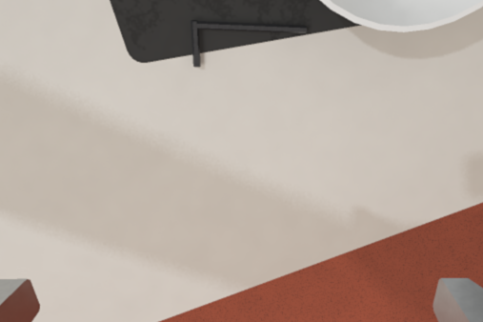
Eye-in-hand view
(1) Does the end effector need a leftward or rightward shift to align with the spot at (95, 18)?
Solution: Left
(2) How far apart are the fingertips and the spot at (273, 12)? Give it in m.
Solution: 0.205 metres
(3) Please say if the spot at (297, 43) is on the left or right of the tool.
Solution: Right
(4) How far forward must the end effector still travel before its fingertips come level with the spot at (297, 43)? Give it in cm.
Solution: 20.4 centimetres
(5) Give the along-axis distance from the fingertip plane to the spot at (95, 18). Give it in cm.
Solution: 17.8 centimetres
